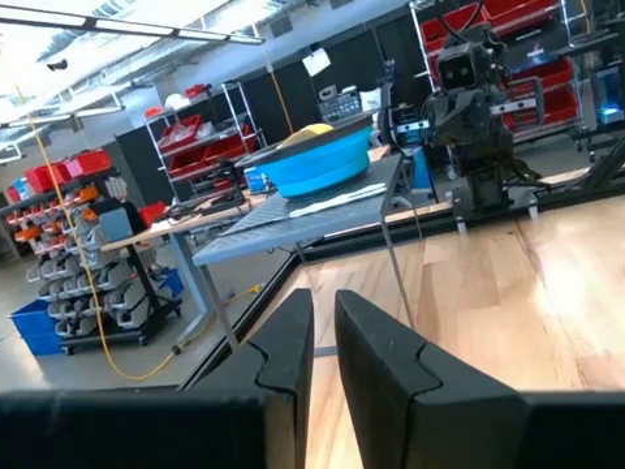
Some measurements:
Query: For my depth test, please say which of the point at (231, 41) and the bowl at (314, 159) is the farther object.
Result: The point at (231, 41).
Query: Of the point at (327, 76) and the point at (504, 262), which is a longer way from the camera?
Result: The point at (327, 76).
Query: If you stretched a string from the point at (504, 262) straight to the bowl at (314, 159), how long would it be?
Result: 28.3 centimetres.
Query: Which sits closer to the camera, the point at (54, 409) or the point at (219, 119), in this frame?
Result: The point at (54, 409).
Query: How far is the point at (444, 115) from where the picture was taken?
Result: 53.4 centimetres.
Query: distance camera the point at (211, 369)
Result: 52.8 centimetres.
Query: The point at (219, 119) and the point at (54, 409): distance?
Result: 505.3 centimetres.
